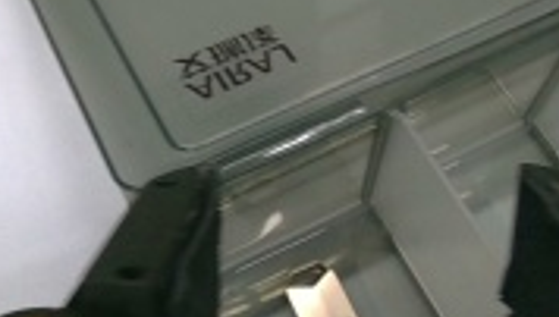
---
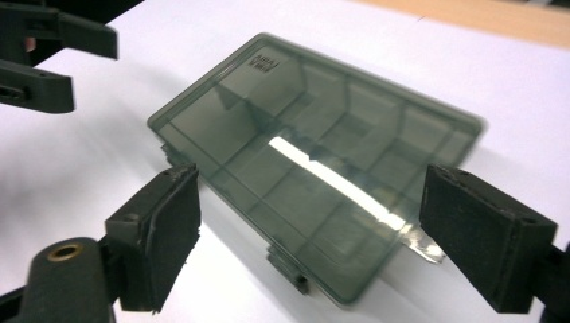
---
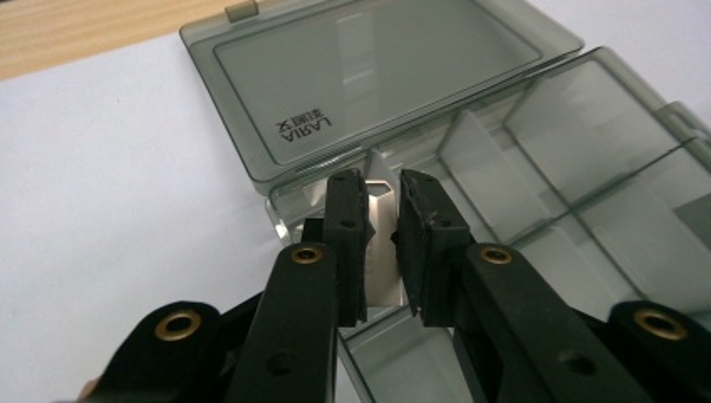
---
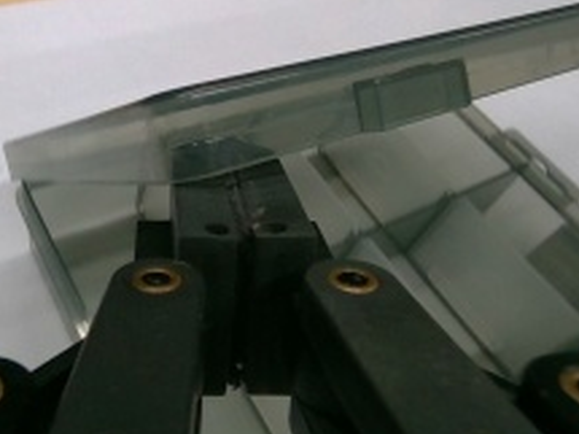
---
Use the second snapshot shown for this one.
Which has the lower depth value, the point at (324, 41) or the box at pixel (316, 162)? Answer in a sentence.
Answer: Between the point at (324, 41) and the box at pixel (316, 162), the one more in the foreground is the box at pixel (316, 162).
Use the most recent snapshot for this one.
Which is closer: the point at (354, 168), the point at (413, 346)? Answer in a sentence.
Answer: Between the point at (354, 168) and the point at (413, 346), the one that comes first in depth is the point at (413, 346).
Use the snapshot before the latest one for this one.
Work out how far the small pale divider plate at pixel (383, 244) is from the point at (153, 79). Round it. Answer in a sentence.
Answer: The small pale divider plate at pixel (383, 244) and the point at (153, 79) sit about 8 inches from each other.
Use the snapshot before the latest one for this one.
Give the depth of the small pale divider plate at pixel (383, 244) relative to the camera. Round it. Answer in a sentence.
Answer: The distance between the lens and the small pale divider plate at pixel (383, 244) is 4 inches.
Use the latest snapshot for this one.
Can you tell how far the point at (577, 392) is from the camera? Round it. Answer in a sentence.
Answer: The point at (577, 392) sits 3 inches from the camera.
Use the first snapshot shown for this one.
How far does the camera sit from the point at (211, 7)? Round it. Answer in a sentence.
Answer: The range from the camera to the point at (211, 7) is 7 inches.
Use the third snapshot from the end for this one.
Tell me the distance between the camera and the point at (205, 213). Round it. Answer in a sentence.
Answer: From the lens, the point at (205, 213) is about 9 inches away.
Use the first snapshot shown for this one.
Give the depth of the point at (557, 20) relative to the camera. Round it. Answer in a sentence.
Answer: The point at (557, 20) has a depth from the camera of 5 inches.
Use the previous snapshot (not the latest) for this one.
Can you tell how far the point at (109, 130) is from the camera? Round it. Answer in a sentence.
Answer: Along the camera's viewing axis, the point at (109, 130) is 8 inches out.
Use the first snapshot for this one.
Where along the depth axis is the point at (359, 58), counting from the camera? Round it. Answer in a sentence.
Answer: The range from the camera to the point at (359, 58) is 7 inches.
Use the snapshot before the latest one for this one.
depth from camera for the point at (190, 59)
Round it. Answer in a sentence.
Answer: The point at (190, 59) is at a depth of 9 inches.
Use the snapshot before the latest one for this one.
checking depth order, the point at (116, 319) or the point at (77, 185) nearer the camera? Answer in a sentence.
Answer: Out of the point at (116, 319) and the point at (77, 185), closest to the camera is the point at (116, 319).
